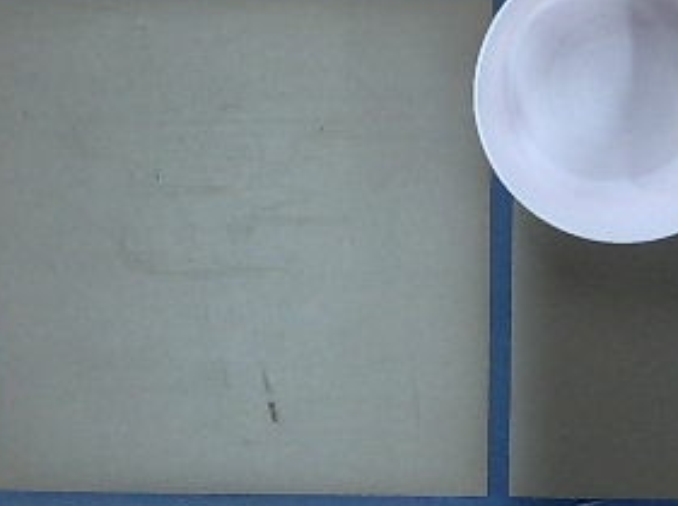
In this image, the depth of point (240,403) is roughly 53 centimetres.
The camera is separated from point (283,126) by 49 centimetres.
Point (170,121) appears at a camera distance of 50 centimetres.
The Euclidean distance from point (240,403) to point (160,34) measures 17 centimetres.
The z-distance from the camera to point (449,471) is 52 centimetres.
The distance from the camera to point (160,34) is 49 centimetres.
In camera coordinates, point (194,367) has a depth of 53 centimetres.
